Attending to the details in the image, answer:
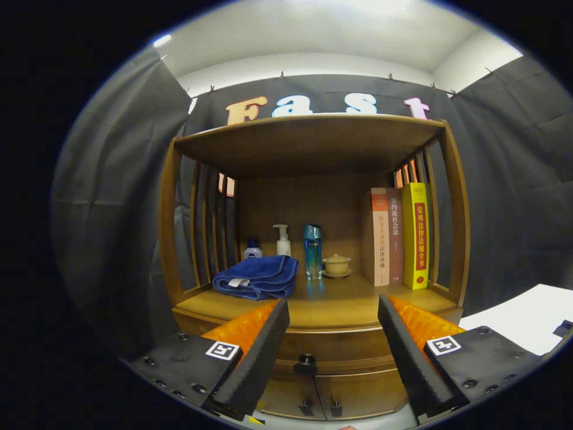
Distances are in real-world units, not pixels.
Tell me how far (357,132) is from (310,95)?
104.5 centimetres

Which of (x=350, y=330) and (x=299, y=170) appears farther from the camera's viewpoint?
(x=299, y=170)

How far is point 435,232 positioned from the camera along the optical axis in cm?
34.5

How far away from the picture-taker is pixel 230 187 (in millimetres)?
711

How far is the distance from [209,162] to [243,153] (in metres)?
0.12

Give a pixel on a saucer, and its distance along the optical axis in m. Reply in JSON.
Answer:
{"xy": [337, 276], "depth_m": 0.564}

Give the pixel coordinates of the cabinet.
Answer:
(353, 391)

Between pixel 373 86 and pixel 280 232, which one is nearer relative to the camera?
pixel 280 232

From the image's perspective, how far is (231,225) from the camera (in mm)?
707

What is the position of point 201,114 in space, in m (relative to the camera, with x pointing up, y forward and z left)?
(0.891, 1.240, 0.722)

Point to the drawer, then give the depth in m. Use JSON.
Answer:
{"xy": [332, 352], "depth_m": 0.260}

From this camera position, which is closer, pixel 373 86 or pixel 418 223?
pixel 418 223

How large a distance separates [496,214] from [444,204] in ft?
1.70

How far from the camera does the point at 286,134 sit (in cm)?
39.5

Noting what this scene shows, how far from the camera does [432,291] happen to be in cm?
32.1

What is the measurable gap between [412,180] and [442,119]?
1135 mm

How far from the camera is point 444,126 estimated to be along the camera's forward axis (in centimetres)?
26.7

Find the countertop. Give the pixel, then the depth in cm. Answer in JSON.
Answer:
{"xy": [335, 307], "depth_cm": 34.9}

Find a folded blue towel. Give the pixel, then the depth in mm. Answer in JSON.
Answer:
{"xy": [257, 278], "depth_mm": 452}

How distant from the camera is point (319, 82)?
1.13m

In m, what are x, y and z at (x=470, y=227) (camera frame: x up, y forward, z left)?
(-0.077, 0.782, -1.086)

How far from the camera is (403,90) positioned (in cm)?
102.7
